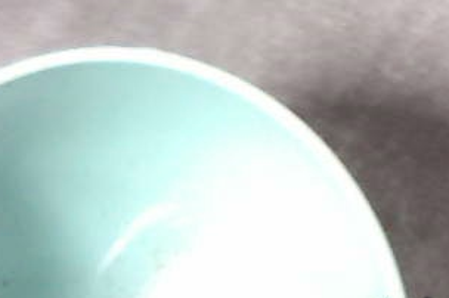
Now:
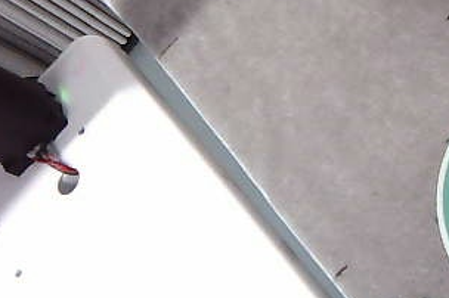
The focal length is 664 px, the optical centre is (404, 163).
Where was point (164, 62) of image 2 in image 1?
out of view
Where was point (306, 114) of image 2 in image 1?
out of view
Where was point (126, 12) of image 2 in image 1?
out of view
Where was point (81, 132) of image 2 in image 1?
out of view
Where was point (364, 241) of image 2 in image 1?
out of view
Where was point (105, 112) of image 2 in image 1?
out of view
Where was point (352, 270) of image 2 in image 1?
out of view
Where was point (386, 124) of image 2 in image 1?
out of view
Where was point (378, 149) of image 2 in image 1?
out of view
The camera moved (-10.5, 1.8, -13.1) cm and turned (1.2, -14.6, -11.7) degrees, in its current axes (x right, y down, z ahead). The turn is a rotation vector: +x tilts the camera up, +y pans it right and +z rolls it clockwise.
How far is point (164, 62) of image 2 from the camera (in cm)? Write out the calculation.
Match in image 1: out of view, so can't triangulate
Depth by eye ≈ 46.7 cm
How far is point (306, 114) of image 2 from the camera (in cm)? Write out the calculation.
Match in image 1: out of view, so can't triangulate
Depth by eye ≈ 40.4 cm
